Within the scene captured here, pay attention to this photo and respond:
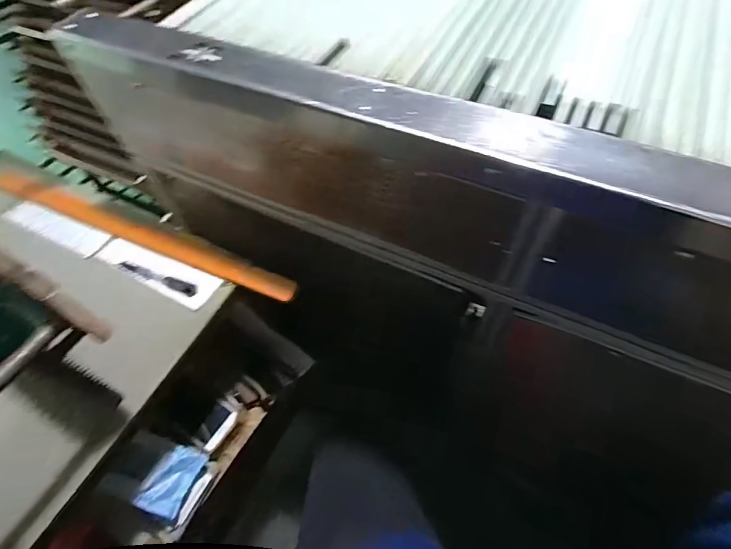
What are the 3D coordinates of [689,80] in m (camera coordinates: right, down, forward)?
(0.309, -0.185, 0.395)

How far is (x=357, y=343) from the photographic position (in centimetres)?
84.8

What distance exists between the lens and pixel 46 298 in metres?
0.341

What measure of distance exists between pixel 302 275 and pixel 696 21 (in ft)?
2.166

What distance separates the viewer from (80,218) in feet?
2.290

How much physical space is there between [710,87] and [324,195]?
0.393m

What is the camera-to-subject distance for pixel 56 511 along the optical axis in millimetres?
456

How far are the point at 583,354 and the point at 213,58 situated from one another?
2.356 ft

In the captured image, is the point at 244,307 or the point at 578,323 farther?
the point at 244,307

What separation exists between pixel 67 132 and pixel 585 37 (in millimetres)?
1093

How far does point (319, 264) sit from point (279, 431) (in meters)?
0.479

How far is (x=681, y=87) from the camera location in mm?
392

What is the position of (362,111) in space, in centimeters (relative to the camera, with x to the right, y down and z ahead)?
(-0.2, -14.9, 37.7)

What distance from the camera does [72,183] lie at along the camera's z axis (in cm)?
100.6

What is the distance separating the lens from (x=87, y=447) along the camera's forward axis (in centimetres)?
49.5

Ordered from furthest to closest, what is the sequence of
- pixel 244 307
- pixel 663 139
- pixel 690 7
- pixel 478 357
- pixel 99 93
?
pixel 244 307 > pixel 478 357 > pixel 99 93 > pixel 690 7 > pixel 663 139

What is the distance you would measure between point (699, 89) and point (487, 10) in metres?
0.236

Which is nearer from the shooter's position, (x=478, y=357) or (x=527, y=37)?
(x=527, y=37)

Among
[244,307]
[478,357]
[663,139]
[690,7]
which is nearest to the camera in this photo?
[663,139]

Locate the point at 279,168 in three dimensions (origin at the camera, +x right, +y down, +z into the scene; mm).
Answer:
(-100, -123, 481)

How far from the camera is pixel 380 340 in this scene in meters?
0.841

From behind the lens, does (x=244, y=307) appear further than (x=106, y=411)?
Yes

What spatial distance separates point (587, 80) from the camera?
41.4 cm
